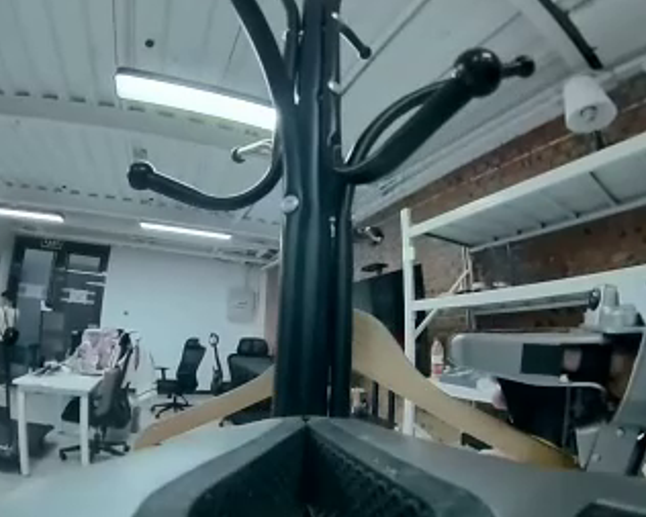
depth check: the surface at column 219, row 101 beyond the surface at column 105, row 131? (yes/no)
no

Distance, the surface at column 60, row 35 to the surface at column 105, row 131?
roughly 0.85 metres

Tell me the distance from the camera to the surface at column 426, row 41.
roughly 1.63 metres

